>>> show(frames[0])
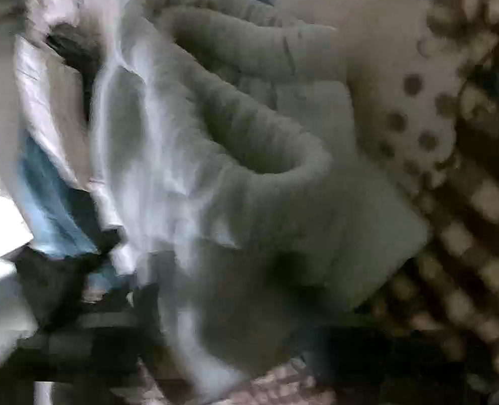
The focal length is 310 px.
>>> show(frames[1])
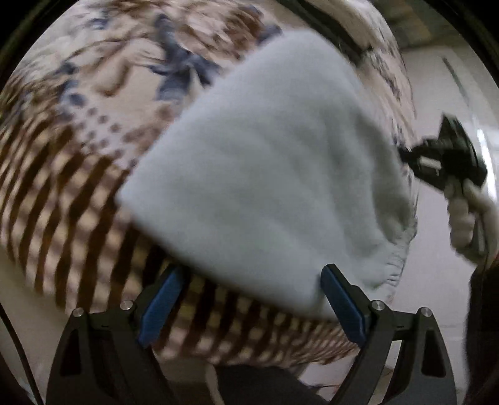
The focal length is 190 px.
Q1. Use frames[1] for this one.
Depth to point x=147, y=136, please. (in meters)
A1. 0.18

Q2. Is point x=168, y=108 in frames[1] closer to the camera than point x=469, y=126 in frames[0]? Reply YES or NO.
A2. NO

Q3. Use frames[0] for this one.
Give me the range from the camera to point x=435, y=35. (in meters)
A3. 0.12

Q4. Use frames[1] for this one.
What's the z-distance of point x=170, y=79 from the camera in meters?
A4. 0.19

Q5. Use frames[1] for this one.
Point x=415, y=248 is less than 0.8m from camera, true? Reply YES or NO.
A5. YES

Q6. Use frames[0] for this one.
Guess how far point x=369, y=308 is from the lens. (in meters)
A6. 0.23

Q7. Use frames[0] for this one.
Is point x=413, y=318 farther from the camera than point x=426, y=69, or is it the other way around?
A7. point x=413, y=318

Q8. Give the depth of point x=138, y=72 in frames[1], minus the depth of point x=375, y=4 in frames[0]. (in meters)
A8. 0.03

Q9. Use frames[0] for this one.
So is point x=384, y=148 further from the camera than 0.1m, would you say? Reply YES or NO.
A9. YES

